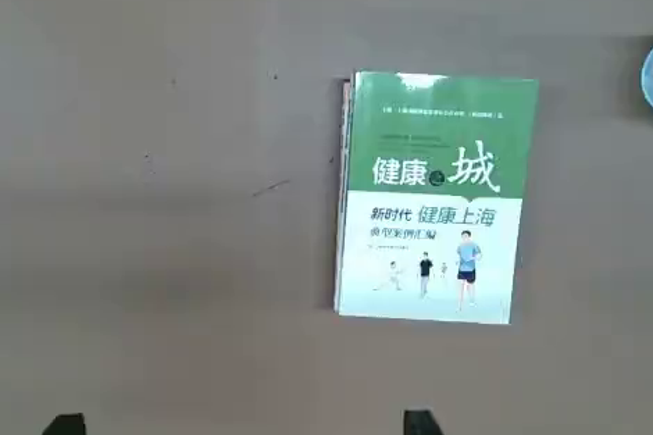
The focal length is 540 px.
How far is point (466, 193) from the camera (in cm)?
52.3
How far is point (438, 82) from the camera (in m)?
0.50
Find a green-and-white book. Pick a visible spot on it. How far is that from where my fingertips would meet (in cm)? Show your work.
Where the fingertips would meet: at (250, 414), depth: about 15.6 cm
Green-and-white book: at (436, 200), depth: about 52.4 cm
Forward = object depth - fingertip depth = 52.4 - 15.6 = 36.8 cm
Right of the fingertips: about 16.2 cm
Down from the fingertips: about -7.9 cm
Total distance = sqrt(forward^2 + right^2 + down^2) = sqrt(36.8^2 + 16.2^2 + (-7.9)^2) = 41.0 cm
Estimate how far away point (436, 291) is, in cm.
53.9
